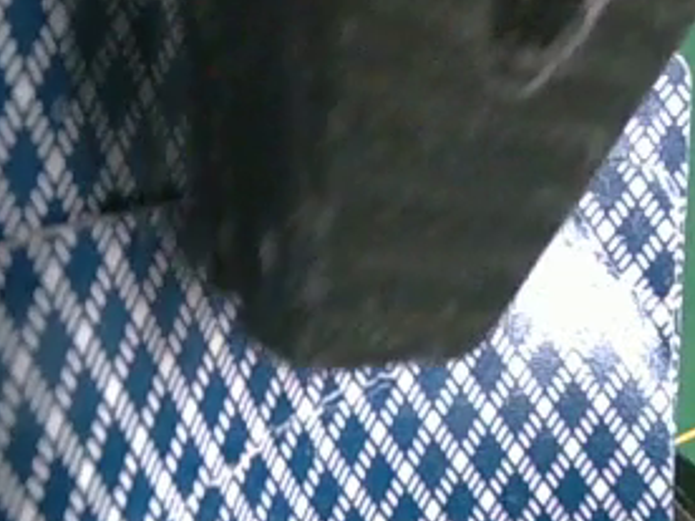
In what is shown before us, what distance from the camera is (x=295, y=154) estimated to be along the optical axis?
0.040 m

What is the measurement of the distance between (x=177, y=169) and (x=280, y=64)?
0.021 m

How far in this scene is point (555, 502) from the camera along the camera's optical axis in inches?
2.99

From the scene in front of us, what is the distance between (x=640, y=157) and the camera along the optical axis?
0.074 meters

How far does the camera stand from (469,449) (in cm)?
7.3

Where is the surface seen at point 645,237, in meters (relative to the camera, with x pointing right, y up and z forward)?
(0.023, 0.002, 0.076)

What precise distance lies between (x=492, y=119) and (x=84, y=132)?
0.021m

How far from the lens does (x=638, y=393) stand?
7.7 cm

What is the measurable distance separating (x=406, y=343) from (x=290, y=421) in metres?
0.016

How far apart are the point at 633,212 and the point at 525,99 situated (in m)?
0.030

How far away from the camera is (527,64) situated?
4.7 centimetres

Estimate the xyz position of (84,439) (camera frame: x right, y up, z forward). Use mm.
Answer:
(-14, -9, 54)

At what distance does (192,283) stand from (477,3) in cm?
2.5

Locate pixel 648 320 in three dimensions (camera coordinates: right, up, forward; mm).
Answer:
(23, -5, 77)

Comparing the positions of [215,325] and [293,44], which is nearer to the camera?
[293,44]

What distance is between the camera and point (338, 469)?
0.067 metres

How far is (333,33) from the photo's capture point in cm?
3.7

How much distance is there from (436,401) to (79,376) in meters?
0.027

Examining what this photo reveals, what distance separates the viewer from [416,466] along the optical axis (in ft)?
0.231
